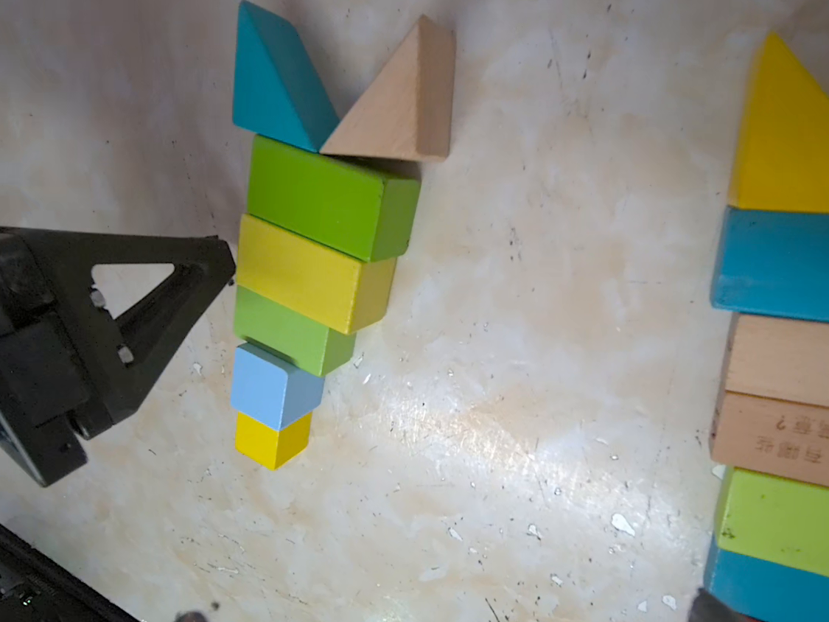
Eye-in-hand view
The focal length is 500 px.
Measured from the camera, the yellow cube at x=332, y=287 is 7.7 inches away.
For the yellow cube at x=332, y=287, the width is 1.1 inches.
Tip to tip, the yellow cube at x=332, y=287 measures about 2.6 inches.
